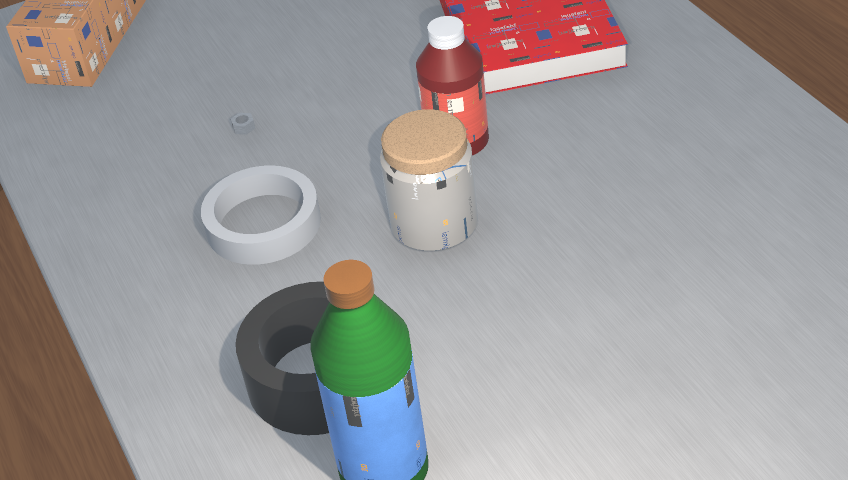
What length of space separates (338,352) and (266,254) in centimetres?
28.9

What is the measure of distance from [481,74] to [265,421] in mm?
358

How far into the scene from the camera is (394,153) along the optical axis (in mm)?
1074

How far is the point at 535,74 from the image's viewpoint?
1276mm

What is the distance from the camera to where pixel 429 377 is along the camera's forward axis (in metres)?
1.032

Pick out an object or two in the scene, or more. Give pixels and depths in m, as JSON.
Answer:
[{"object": "jar", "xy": [429, 180], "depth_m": 1.075}, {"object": "bottle", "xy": [454, 78], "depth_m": 1.157}]

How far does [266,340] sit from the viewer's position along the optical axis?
1031mm

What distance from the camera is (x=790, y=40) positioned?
2538mm

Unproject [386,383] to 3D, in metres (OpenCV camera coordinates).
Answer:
(-0.024, 0.091, 0.873)

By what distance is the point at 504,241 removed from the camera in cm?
113.2

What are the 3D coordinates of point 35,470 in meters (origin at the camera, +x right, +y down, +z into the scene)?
(-0.554, 0.329, 1.969)

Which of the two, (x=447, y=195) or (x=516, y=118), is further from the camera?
(x=516, y=118)

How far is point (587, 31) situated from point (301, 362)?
0.446m

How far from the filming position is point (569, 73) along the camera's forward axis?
1283mm

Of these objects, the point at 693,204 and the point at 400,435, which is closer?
the point at 400,435

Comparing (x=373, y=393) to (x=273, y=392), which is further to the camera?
(x=273, y=392)

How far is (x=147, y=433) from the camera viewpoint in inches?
40.10

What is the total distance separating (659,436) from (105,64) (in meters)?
0.701
